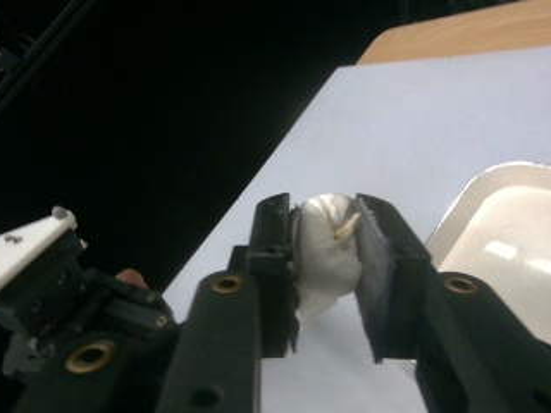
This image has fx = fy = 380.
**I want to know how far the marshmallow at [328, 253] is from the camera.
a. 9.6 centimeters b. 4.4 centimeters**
a. 9.6 centimeters

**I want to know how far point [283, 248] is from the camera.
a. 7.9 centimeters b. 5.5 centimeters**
a. 7.9 centimeters

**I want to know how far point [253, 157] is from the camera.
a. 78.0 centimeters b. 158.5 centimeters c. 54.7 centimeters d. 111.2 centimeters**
d. 111.2 centimeters

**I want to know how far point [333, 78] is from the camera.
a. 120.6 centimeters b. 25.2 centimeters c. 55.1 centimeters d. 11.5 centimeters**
c. 55.1 centimeters

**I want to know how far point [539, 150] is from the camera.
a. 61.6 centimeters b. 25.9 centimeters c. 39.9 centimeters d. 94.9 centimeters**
b. 25.9 centimeters

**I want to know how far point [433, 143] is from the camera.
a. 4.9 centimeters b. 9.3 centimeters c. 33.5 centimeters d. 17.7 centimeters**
c. 33.5 centimeters

